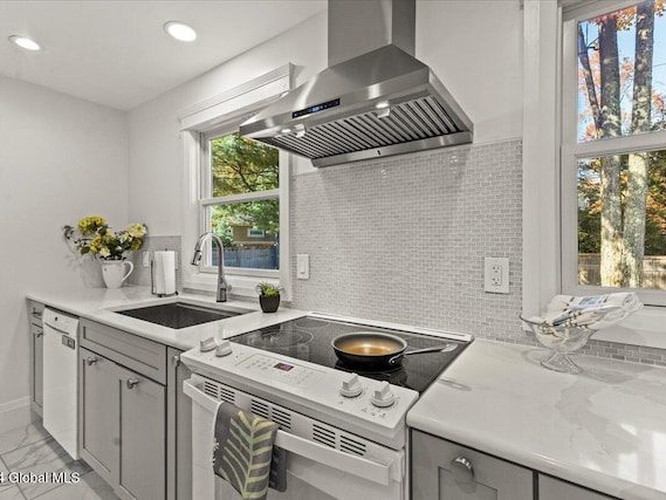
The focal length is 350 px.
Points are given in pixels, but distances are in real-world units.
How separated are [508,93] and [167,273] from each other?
212 cm

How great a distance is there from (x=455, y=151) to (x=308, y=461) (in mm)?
1162

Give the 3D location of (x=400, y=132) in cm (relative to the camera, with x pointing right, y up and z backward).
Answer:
(26, 44, -131)

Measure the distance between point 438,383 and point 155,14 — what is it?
2109mm

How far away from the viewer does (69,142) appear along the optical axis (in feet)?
8.72

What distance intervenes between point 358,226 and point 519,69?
0.85m

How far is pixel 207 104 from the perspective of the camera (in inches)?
89.3

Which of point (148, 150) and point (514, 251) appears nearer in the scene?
point (514, 251)

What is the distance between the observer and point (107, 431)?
168 centimetres

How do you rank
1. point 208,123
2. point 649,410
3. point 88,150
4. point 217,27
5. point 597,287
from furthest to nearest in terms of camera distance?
point 88,150 → point 208,123 → point 217,27 → point 597,287 → point 649,410

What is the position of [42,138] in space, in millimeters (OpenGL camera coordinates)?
(-2095, 803, -2526)

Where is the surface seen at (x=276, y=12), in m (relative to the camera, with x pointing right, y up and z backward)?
(-0.28, 1.18, -1.73)

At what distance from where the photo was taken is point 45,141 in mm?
2537

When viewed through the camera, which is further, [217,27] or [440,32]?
[217,27]

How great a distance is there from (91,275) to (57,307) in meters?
0.84

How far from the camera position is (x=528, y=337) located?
121 centimetres

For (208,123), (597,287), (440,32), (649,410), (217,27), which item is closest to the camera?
(649,410)

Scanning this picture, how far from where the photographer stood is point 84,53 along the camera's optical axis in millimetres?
2098

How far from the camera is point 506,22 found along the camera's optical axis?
1.24 metres

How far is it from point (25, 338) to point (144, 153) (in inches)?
62.2

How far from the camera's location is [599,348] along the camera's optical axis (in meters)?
1.11

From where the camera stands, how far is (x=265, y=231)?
218cm

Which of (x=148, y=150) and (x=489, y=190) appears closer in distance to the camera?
(x=489, y=190)
